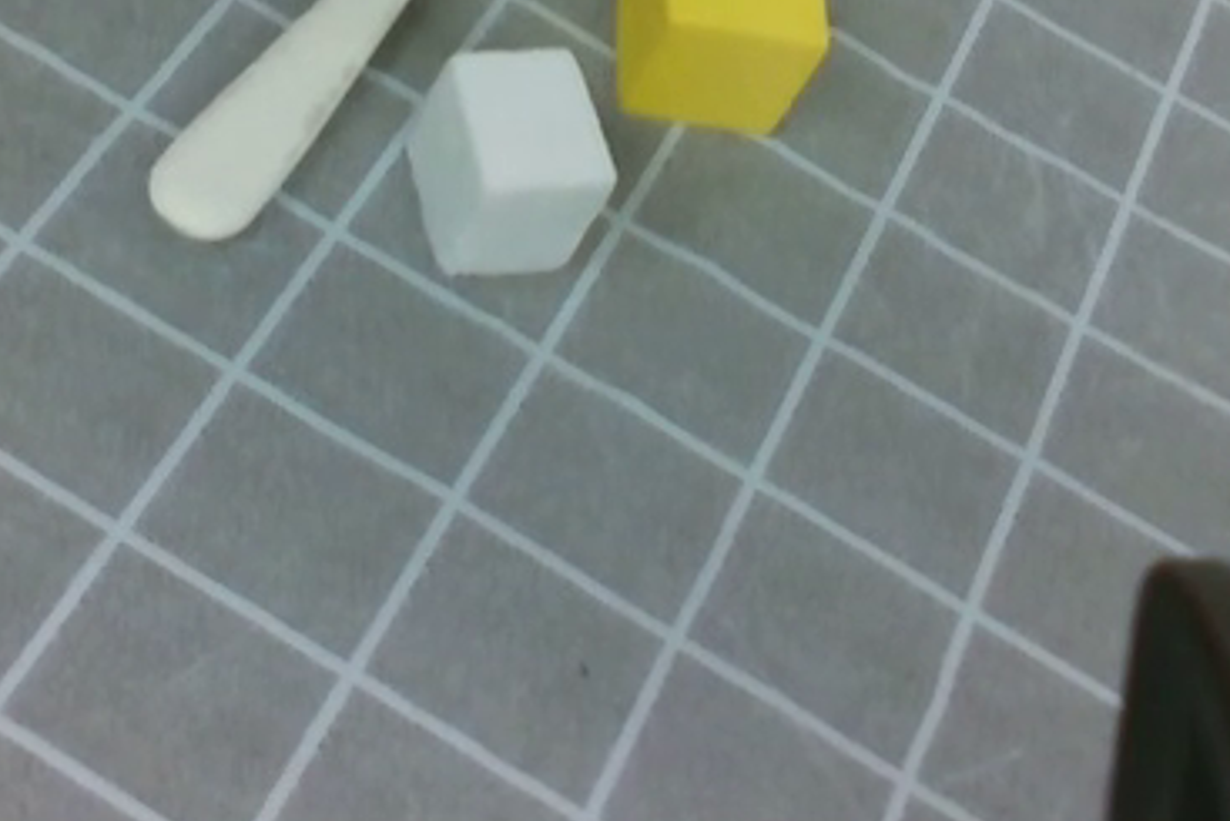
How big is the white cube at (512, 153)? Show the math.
True size ~ 4.4 cm
Edge pixels: (512, 51), (512, 273)
Size in pixels = 273 - 51 = 222 px
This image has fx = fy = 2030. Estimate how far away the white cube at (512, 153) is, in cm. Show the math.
Depth = focal length * true size / size in pixels = 2030 * 4.4 / 222 = 40.2 cm
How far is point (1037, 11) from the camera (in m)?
0.490
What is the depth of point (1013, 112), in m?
0.470
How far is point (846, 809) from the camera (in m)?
0.363
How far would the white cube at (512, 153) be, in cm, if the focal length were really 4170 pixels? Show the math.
Depth = focal length * true size / size in pixels = 4170 * 4.4 / 222 = 82.6 cm
